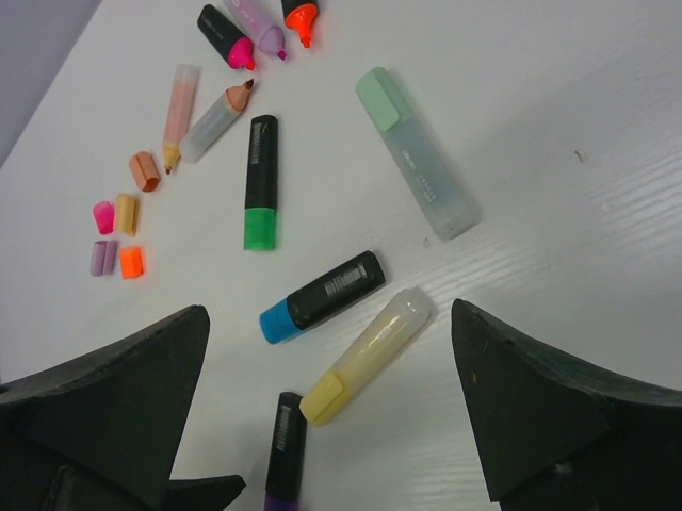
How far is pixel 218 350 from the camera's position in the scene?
364mm

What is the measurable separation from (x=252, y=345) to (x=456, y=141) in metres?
0.219

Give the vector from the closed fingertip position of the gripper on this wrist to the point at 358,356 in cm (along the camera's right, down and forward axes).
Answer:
(1.5, 4.3, 11.9)

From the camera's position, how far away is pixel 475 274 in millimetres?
234

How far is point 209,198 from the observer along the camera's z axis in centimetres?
37.7

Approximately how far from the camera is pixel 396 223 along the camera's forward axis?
0.264m

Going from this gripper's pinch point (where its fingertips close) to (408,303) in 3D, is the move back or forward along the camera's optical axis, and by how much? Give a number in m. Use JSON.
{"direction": "forward", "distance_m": 0.097}

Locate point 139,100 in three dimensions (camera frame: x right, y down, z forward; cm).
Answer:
(-22.3, -17.3, 45.7)

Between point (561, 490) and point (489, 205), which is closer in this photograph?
point (561, 490)

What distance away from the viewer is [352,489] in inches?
10.95

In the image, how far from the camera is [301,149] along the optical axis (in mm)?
314

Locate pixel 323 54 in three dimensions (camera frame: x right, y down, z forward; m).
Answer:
(-0.014, -0.147, 0.303)

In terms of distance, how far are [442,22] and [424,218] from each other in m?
0.118

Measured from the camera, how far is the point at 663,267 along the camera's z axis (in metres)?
0.184

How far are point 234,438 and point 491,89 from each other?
1.051 ft

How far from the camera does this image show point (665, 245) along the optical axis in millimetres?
183

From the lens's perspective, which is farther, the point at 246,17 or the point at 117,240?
the point at 117,240

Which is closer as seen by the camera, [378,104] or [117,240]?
[378,104]

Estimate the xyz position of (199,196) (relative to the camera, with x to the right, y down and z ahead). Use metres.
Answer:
(-0.131, -0.057, 0.386)

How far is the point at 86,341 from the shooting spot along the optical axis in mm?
514

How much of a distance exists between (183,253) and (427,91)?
0.267 meters

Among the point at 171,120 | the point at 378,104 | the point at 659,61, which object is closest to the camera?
the point at 659,61

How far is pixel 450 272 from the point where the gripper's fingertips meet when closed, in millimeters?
115

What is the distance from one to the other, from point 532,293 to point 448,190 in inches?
2.80

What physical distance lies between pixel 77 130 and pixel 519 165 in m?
0.566

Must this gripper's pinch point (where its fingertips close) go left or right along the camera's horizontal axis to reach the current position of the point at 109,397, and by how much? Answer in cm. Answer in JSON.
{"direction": "left", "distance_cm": 4.3}

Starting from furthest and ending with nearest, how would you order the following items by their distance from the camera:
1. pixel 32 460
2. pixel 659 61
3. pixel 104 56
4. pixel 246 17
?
pixel 104 56 > pixel 246 17 > pixel 659 61 > pixel 32 460
